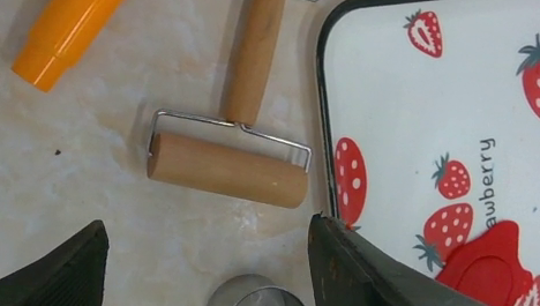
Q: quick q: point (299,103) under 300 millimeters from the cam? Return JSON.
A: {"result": false}
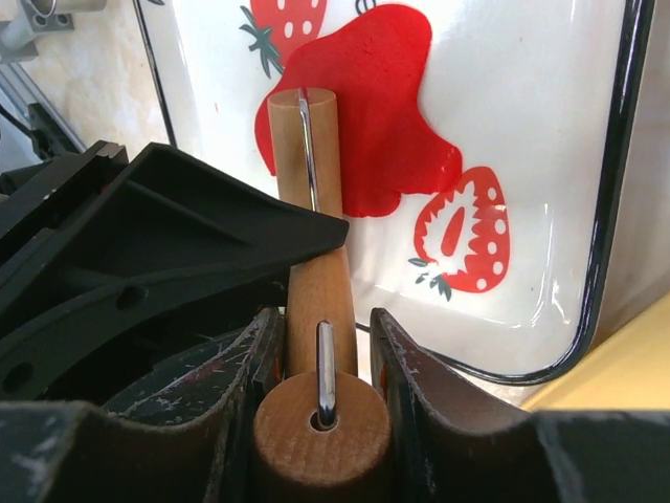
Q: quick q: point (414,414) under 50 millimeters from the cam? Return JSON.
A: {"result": false}
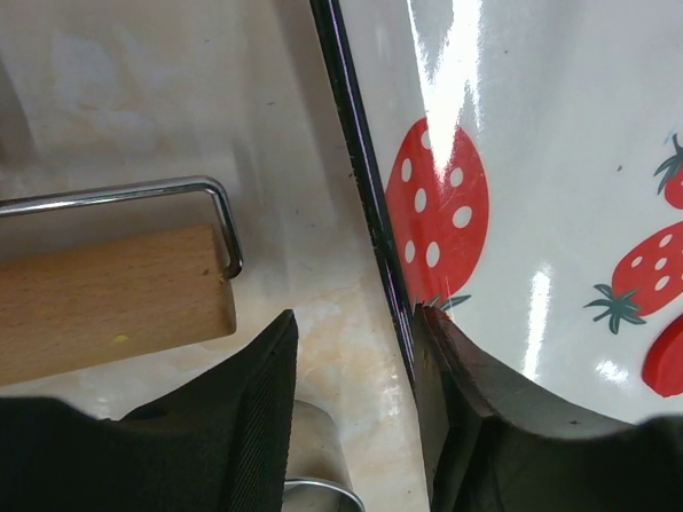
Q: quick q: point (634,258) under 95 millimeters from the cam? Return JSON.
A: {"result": false}
